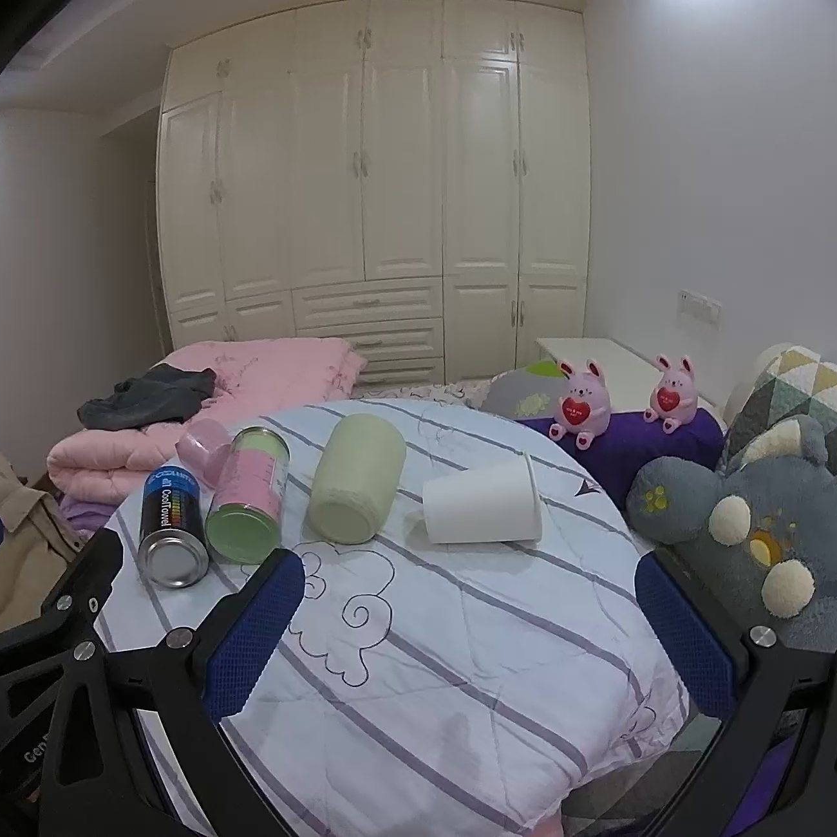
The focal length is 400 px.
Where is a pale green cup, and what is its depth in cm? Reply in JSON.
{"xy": [357, 478], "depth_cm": 30.8}
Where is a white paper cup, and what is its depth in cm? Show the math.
Location: (483, 503)
Opposite edges: (422, 506), (539, 496)
Size in pixels = √((539 - 422)² + (506 - 496)²) = 117 px
Real size ≈ 8.7 cm
Depth = focal length · real size / size in pixels = 400 · 8.7 / 117 = 29.7 cm
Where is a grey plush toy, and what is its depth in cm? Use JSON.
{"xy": [790, 516], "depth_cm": 47.7}
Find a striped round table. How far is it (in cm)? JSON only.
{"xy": [462, 644], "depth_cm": 23.2}
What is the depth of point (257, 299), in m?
1.777
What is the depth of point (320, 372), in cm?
125.2
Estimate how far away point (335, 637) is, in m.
0.234
